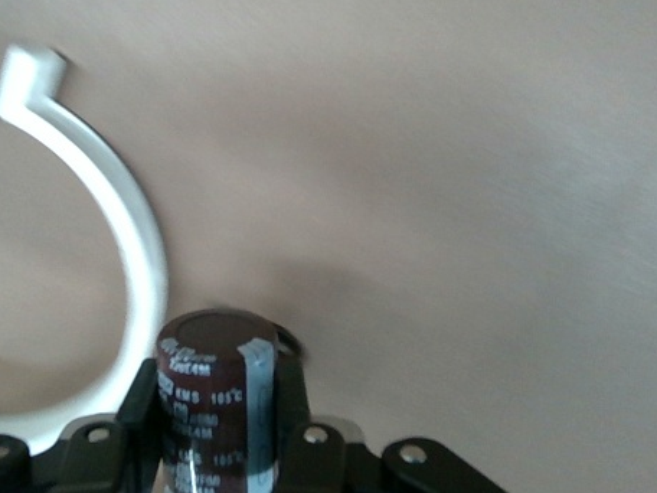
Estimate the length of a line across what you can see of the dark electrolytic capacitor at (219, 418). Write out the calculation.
True size ≈ 2.5 cm
Endpoints: (167, 418), (273, 418)
Size in the image = 273 - 167 = 106 px
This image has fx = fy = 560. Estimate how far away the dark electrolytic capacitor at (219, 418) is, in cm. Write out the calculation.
Depth = focal length · true size / size in the image = 560 · 2.5 / 106 = 13.2 cm
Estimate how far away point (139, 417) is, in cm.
12.8
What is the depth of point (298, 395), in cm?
13.9
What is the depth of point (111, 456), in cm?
10.9
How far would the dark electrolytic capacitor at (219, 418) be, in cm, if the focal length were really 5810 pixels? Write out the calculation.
Depth = focal length · true size / size in the image = 5810 · 2.5 / 106 = 137.0 cm
